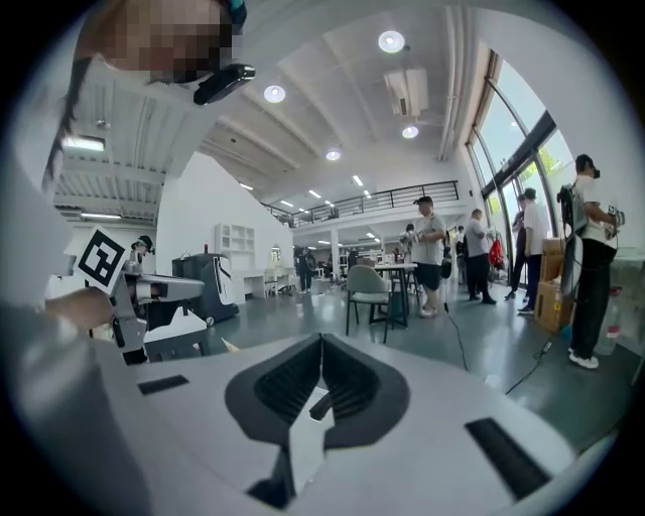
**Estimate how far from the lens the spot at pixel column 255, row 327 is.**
around 6.3 ft

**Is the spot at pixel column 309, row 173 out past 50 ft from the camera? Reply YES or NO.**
NO

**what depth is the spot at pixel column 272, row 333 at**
around 5.7 ft

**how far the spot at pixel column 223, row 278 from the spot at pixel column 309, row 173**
around 23.9 ft

